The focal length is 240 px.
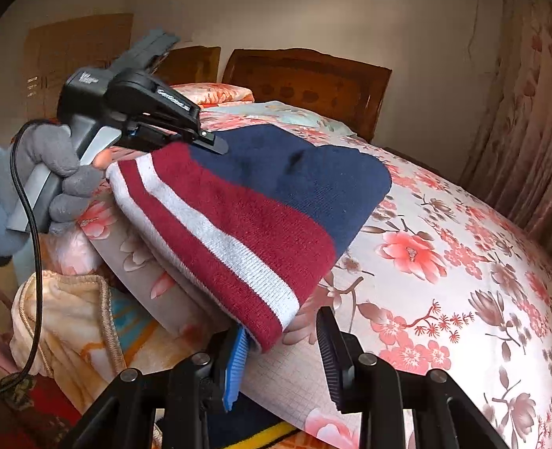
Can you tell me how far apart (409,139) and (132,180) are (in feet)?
6.151

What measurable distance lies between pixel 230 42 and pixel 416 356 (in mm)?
2503

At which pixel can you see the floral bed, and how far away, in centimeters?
[466,289], 17.3 centimeters

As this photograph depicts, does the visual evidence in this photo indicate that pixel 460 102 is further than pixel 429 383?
Yes

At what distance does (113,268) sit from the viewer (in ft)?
0.479

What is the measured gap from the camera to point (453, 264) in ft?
0.658

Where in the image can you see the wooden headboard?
(308, 83)

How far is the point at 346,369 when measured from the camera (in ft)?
0.220

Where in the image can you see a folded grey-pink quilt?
[151,273]

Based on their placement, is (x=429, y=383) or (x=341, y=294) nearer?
(x=429, y=383)

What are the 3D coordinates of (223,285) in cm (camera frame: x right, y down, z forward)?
(-2.8, 3.2, 12.3)

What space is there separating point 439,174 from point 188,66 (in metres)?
2.359

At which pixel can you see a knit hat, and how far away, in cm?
[249,210], 16.2 cm

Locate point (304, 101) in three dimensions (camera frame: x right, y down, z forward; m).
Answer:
(0.222, -0.992, 1.755)

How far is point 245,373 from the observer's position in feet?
0.341

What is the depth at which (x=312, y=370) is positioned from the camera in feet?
0.358

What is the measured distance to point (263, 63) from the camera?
1.751 m

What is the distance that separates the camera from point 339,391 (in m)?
0.062

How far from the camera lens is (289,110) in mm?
1200

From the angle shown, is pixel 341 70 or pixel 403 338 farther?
pixel 341 70

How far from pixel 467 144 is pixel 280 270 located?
6.088 ft
